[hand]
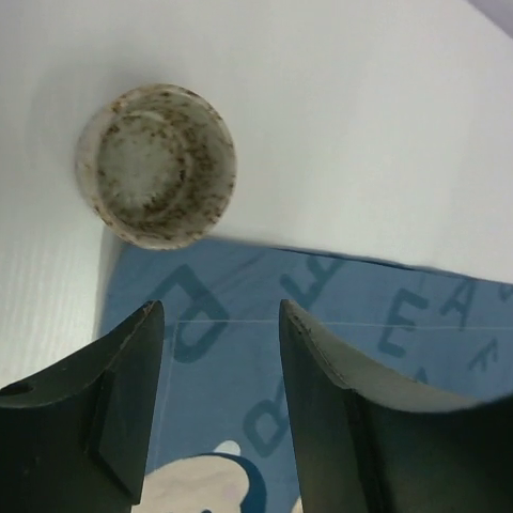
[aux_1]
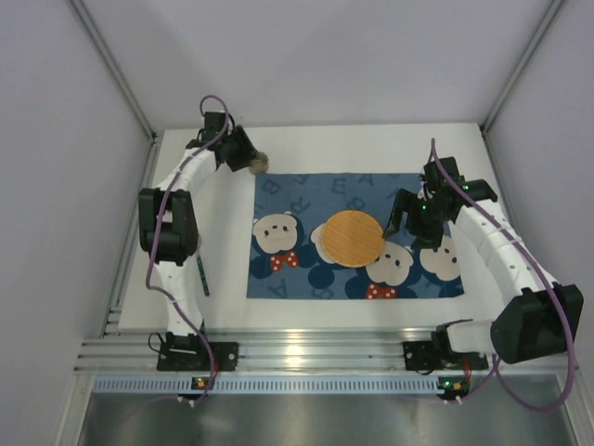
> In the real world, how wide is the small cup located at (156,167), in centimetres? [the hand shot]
7.4 centimeters
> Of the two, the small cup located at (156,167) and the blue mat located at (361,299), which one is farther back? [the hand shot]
the blue mat
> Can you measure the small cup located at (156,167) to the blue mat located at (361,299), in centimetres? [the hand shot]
20.1 centimeters
